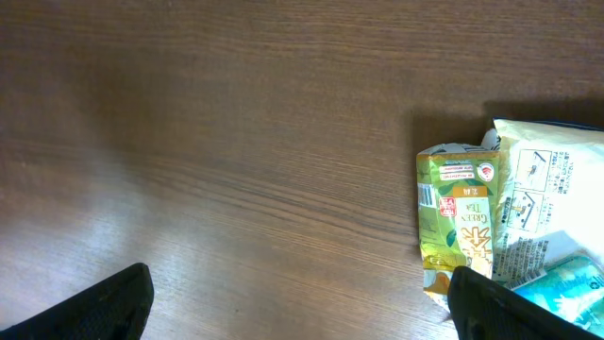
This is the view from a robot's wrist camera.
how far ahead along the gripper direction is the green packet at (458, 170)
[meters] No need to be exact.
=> About 0.14 meters.
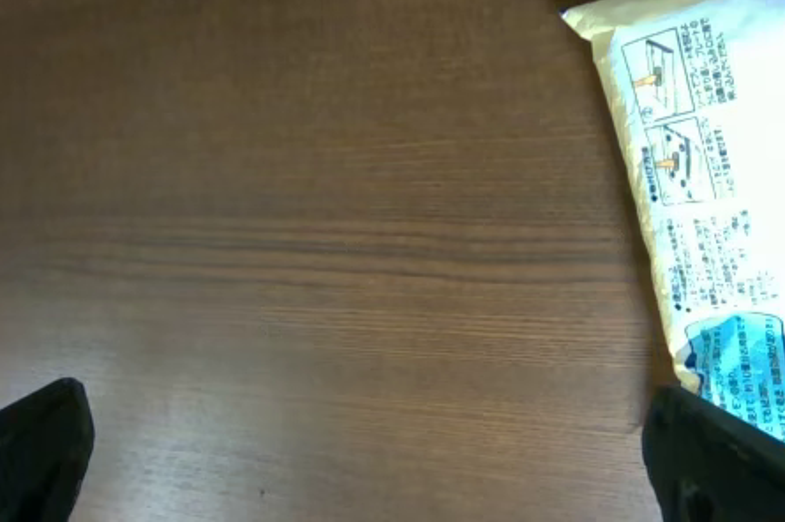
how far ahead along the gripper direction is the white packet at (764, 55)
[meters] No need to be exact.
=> About 0.13 meters.
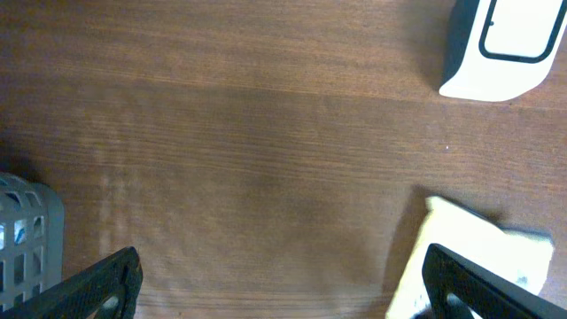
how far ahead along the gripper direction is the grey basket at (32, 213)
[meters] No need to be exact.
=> About 0.16 meters.
